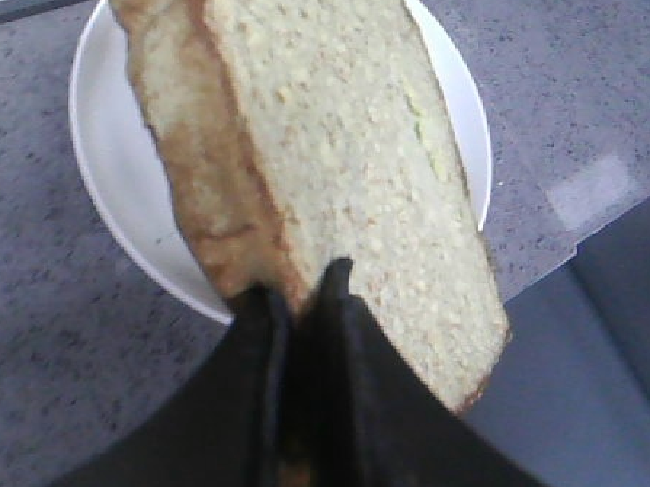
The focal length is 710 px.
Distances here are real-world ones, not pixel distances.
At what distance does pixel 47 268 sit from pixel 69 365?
0.036 meters

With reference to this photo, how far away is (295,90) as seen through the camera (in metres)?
0.129

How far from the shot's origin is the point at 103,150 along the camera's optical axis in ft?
0.878

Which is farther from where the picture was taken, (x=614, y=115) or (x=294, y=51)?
(x=614, y=115)

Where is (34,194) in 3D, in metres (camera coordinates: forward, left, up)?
(0.263, 0.108, 0.018)

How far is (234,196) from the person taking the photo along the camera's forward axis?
115mm

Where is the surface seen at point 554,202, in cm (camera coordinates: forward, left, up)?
(36.1, -11.5, 2.1)

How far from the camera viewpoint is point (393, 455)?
0.074m

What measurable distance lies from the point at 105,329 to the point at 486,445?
0.208 metres

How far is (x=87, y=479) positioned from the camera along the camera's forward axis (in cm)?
6.7

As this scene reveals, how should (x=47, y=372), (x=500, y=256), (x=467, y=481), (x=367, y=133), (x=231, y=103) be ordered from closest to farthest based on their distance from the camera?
(x=467, y=481), (x=231, y=103), (x=367, y=133), (x=47, y=372), (x=500, y=256)

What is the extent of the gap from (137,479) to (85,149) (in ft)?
0.682

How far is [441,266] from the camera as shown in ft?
0.579

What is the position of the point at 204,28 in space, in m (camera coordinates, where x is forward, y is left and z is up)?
(0.111, 0.019, 0.034)

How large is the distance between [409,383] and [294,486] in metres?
0.033

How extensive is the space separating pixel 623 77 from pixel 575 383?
39.67 inches

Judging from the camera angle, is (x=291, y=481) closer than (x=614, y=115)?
Yes

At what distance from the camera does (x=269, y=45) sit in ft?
0.408

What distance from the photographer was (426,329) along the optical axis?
6.37 inches

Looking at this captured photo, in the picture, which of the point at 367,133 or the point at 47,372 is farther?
the point at 47,372

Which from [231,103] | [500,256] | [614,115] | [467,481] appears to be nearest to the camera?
[467,481]

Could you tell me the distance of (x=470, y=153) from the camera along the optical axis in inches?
12.89
